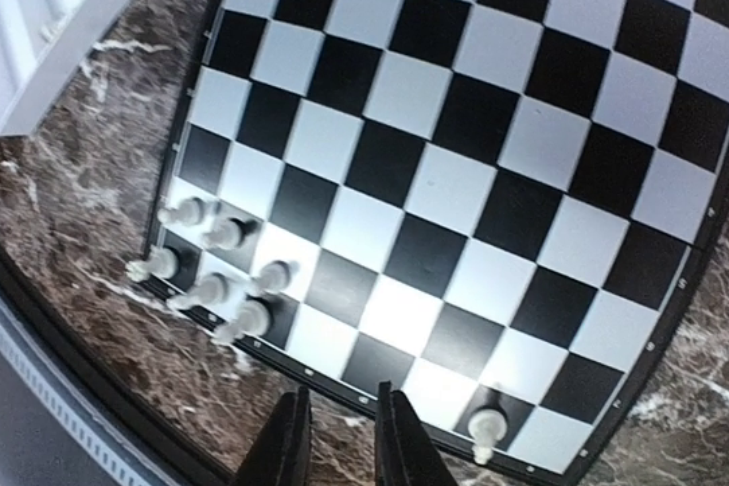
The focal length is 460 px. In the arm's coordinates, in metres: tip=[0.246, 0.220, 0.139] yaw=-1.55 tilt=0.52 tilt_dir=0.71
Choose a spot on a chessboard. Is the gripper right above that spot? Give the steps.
Chessboard: pixel (471, 101)
Where the gripper would land: (429, 279)
Offset right in the picture ≈ 0.018 m
Offset up in the picture ≈ 0.078 m
Picture right, in the arm's axes = (cos(yaw), sin(yaw)) = (cos(-1.55), sin(-1.55)) = (0.021, -1.000)
Picture up, in the arm's axes = (-sin(yaw), cos(yaw)) = (1.000, 0.021)
Move = offset right * picture right + offset up * picture up = 0.018 * (0.021, -1.000) + 0.078 * (1.000, 0.021) = (0.078, -0.016) m
New position = tip + move = (0.246, 0.220) + (0.078, -0.016) = (0.324, 0.204) m
Length of the move = sqrt(0.078^2 + (-0.016)^2) = 0.080 m
Lined up (within 0.02 m)? 0.080 >= 0.02, so no
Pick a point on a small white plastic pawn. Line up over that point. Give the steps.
Small white plastic pawn: pixel (160, 265)
Where the gripper would land: (429, 279)
Offset right in the picture ≈ -0.148 m
Offset up in the picture ≈ -0.006 m, ignoring height (the point only appears above the landing spot because of the viewpoint)
Picture right, in the arm's axes = (cos(yaw), sin(yaw)) = (cos(-1.55), sin(-1.55)) = (0.021, -1.000)
Picture up, in the arm's axes = (-sin(yaw), cos(yaw)) = (1.000, 0.021)
Move = offset right * picture right + offset up * picture up = -0.148 * (0.021, -1.000) + (-0.006) * (1.000, 0.021) = (-0.009, 0.148) m
New position = tip + move = (0.246, 0.220) + (-0.009, 0.148) = (0.237, 0.368) m
Length of the move = sqrt((-0.009)^2 + 0.148^2) = 0.148 m
Lined up before the move (within 0.02 m)? 0.148 >= 0.02, so no
